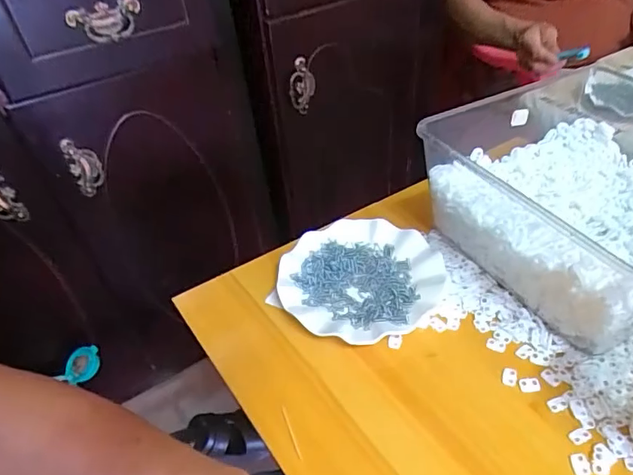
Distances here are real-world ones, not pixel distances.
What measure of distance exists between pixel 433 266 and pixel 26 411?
396mm

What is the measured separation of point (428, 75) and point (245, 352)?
1.023 meters

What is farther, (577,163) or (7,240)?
(7,240)

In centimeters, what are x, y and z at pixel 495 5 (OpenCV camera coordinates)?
(43.4, -55.4, 117.7)

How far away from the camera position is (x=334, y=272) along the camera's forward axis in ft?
1.821

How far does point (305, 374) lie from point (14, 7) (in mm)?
526

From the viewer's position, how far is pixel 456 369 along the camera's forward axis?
458 mm

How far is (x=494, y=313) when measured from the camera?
49.6cm

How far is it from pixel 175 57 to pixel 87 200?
0.249 m

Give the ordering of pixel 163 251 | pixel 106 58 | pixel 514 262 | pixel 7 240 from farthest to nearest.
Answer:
pixel 163 251 > pixel 7 240 > pixel 106 58 > pixel 514 262

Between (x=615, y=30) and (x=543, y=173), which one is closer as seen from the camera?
(x=543, y=173)

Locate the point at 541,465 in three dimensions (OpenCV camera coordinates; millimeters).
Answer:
(189, 192, 373)

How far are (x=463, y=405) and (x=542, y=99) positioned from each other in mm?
650

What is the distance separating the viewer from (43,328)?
0.816 m

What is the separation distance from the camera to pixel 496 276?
52.0 centimetres

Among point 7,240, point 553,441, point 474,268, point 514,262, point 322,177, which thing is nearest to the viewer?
point 553,441

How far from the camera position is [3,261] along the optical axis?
745 millimetres

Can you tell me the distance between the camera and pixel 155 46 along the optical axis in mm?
695

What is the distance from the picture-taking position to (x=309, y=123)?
1.003 m

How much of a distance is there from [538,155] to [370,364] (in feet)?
1.198

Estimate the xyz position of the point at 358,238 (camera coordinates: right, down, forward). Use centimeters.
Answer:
(5.3, 0.3, 59.2)

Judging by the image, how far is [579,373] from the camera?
429 millimetres

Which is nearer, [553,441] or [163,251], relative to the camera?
[553,441]
